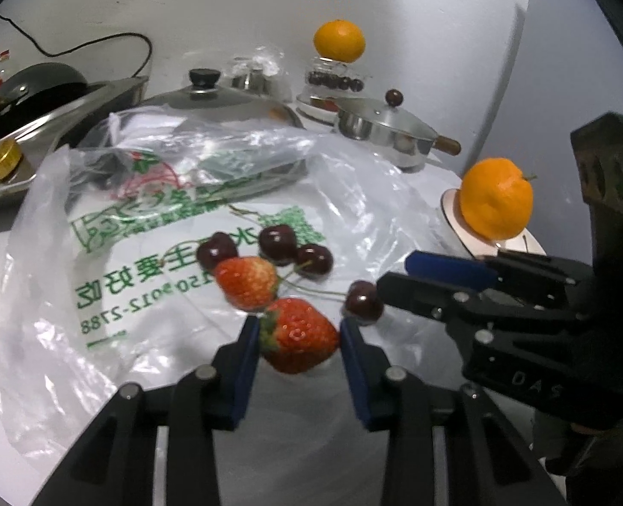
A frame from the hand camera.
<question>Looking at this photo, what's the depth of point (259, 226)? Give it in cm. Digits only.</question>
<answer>21.1</answer>
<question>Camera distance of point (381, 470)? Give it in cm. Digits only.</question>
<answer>9.7</answer>
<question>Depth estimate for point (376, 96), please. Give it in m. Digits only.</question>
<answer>0.571</answer>
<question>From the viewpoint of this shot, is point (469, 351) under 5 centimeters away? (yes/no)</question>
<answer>No</answer>
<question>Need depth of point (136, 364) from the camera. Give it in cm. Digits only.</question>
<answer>11.1</answer>
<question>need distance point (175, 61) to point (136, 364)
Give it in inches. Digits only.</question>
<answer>23.3</answer>
